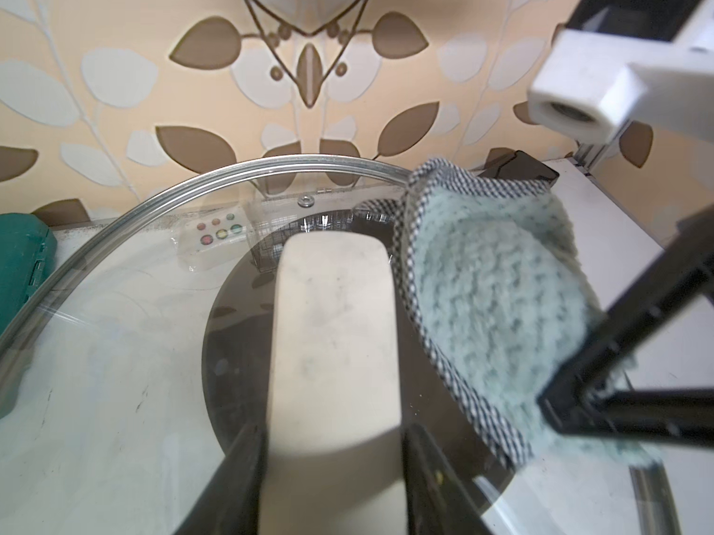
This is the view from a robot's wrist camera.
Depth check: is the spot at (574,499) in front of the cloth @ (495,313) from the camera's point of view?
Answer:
No.
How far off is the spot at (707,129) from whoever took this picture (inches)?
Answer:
4.4 inches.
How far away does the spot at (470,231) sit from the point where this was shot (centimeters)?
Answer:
14.2 centimeters.
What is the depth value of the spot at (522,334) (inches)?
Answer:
4.9 inches.
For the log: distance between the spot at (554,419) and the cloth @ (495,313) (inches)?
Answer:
1.6 inches.
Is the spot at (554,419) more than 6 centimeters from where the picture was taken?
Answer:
Yes.
